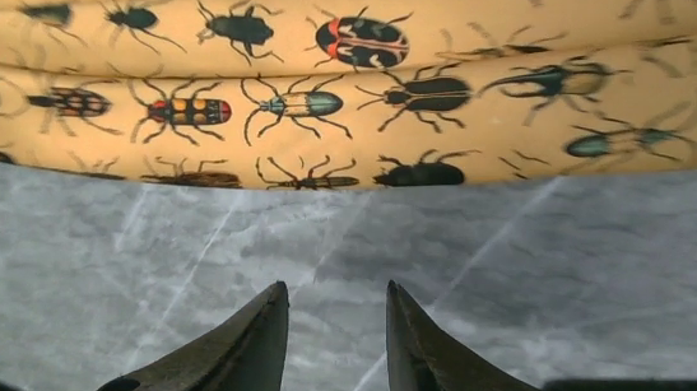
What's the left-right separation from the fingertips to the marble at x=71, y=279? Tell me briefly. 109 millimetres left, more or less.
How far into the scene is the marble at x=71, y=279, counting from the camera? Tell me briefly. Estimated at 202 millimetres.
